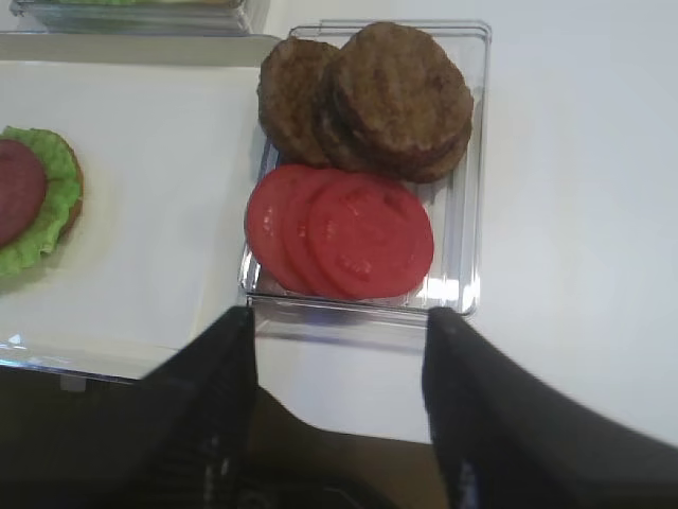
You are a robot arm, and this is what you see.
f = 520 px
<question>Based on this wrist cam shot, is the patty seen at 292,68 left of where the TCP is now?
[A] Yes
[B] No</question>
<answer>A</answer>
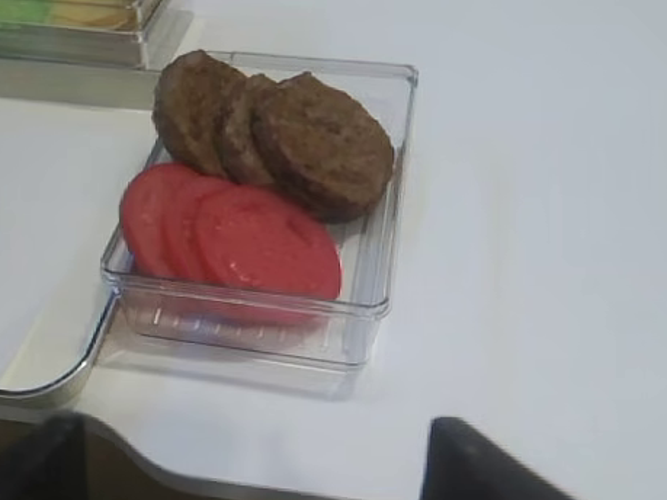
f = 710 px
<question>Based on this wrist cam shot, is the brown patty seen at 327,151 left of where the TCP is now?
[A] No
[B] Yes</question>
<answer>A</answer>
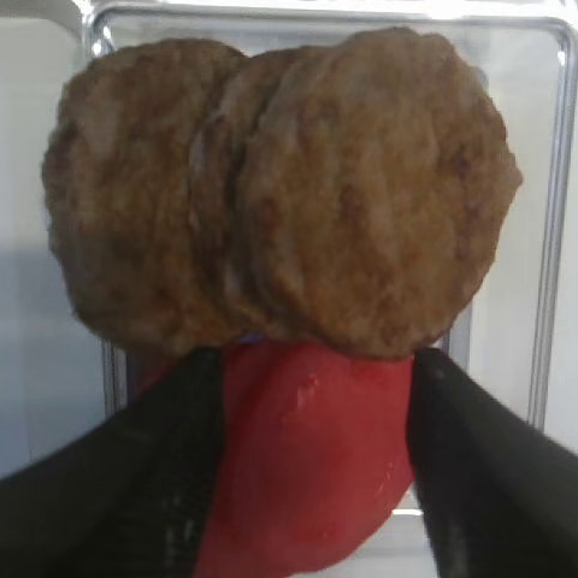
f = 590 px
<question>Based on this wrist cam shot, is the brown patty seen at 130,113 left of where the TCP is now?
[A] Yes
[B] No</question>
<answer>A</answer>
